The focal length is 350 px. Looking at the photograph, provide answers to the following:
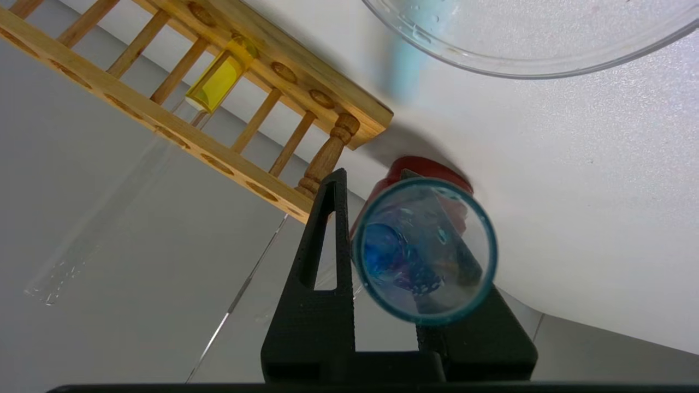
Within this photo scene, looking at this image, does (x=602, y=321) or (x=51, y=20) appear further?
(x=602, y=321)

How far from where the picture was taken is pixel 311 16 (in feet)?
0.617

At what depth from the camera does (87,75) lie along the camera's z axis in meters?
0.179

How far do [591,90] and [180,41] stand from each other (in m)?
0.304

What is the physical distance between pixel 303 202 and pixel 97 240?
10.85 inches

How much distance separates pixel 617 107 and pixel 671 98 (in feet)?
0.054

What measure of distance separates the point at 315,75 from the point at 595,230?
0.692ft

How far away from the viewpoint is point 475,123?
19.8cm

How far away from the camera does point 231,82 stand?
22.0 cm

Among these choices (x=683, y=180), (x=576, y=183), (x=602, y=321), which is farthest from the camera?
(x=602, y=321)

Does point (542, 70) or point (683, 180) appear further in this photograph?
point (683, 180)

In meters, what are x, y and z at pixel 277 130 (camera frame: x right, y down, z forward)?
(-0.075, -0.069, 0.384)

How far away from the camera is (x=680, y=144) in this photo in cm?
14.3

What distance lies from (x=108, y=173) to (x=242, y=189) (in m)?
0.136

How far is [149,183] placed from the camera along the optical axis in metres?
0.377

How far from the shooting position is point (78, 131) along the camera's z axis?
358mm

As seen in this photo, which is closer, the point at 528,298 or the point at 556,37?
the point at 556,37

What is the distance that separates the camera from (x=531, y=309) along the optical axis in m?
0.531

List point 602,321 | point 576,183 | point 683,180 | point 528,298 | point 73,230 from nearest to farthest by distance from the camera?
point 683,180 → point 576,183 → point 73,230 → point 602,321 → point 528,298

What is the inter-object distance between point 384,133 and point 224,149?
4.74 inches

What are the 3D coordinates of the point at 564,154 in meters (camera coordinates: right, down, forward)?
(0.115, -0.020, 0.184)

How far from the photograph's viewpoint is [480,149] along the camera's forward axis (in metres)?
0.219

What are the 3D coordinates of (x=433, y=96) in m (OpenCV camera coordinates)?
(0.049, -0.054, 0.196)
